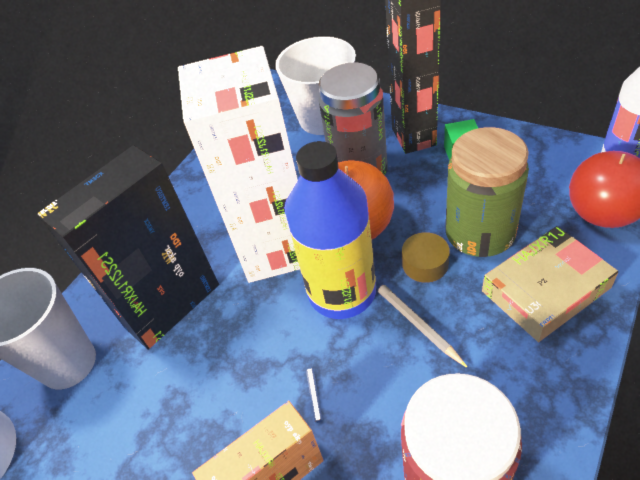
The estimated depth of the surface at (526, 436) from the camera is 44.3 cm.
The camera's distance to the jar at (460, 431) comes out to 35.8 cm.
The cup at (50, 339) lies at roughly 46.8 cm from the camera.
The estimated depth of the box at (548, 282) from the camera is 49.6 cm.
